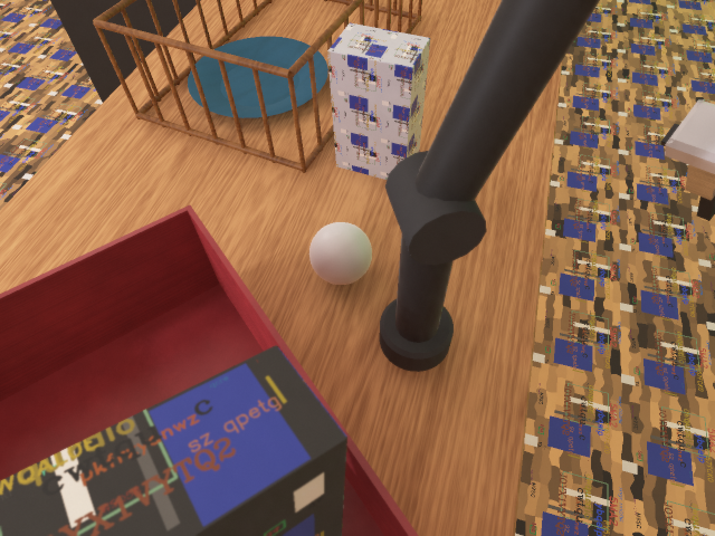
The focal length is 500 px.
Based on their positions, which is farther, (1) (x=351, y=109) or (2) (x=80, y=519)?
(1) (x=351, y=109)

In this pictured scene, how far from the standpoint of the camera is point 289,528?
0.743ft

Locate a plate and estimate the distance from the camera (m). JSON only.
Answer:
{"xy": [245, 80], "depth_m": 0.757}

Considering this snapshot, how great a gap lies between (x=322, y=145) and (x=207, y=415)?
50.0cm

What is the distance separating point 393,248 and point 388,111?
0.15m

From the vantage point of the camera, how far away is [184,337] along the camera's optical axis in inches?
19.74

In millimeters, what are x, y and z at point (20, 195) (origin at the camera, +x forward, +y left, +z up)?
(629, 425, 91)

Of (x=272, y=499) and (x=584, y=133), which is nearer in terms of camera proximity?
(x=272, y=499)

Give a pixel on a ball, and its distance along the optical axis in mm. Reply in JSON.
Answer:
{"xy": [341, 252], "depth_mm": 489}

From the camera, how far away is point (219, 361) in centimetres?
48.5

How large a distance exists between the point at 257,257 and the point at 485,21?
0.60 metres

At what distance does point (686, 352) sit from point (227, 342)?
1242 millimetres

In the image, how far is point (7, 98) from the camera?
6.472 ft

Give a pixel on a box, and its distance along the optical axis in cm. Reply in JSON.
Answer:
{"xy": [377, 97], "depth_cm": 53.8}

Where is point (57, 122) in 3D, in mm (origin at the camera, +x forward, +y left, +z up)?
(1878, 1129, 549)

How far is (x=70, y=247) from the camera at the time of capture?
57.8cm

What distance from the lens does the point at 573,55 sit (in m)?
2.06

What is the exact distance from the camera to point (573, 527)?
3.414ft

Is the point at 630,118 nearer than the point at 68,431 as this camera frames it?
No

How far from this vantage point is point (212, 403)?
218 millimetres
